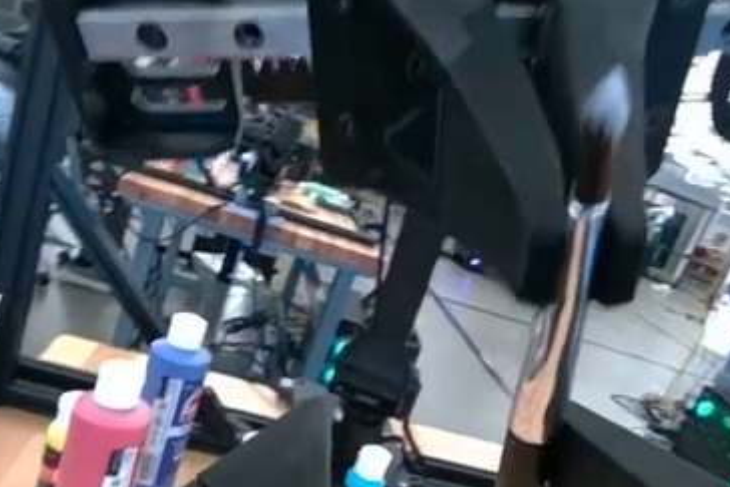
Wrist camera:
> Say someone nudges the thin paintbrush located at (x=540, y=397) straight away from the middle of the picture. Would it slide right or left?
right
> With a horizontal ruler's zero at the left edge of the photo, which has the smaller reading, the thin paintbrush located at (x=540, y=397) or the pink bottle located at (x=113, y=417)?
the pink bottle
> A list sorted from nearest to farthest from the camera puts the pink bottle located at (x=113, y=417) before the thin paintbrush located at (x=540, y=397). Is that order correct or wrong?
wrong
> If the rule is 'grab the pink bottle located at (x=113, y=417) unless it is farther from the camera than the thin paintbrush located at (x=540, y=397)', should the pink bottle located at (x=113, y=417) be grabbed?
no
